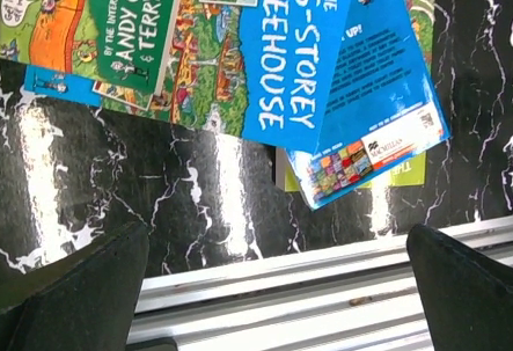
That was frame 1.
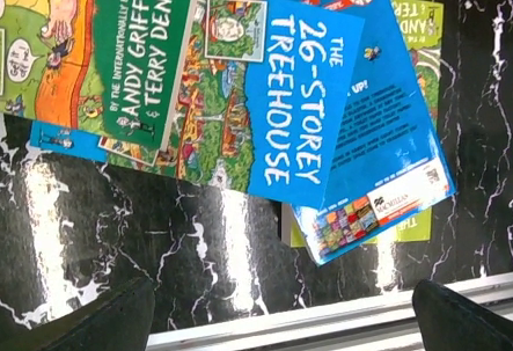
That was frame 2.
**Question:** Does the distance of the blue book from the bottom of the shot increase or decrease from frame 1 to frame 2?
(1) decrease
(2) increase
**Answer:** 1

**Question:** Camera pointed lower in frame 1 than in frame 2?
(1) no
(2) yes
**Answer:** 2

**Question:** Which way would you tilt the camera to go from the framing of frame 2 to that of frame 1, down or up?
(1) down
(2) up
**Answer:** 1

